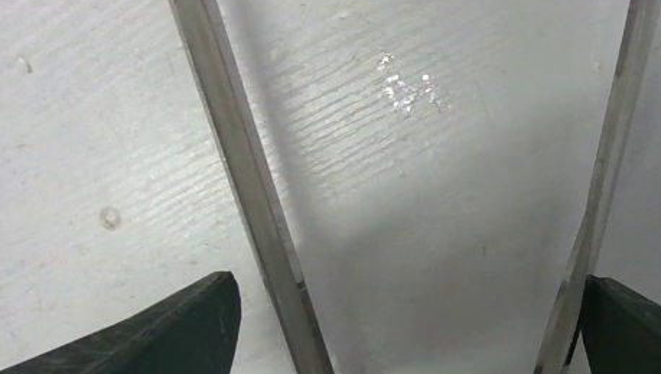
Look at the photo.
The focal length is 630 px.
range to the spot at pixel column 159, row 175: 17.5 cm
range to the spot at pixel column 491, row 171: 15.4 cm
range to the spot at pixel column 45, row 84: 18.0 cm
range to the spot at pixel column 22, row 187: 18.5 cm
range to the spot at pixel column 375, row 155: 16.1 cm
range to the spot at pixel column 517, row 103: 15.1 cm
